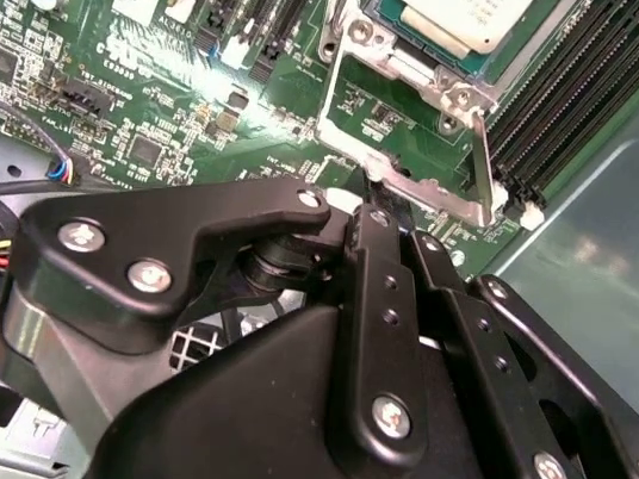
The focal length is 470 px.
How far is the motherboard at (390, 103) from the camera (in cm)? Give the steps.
Real span ≈ 24.1 cm
Endpoints: (8, 103), (625, 103)
Span in the image = 625 - 8 = 617 px
Distance = focal length * real span / span in the image = 470 * 24.1 / 617 = 18.4 cm
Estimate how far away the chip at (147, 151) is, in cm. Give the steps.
Real span ≈ 1.2 cm
Endpoints: (131, 145), (159, 156)
Span in the image = sqrt((159 - 131)^2 + (156 - 145)^2) = 30 px
Distance = focal length * real span / span in the image = 470 * 1.2 / 30 = 18.8 cm
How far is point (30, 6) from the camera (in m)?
0.162
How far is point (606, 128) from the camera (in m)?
0.192
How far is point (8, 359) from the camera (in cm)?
7.5
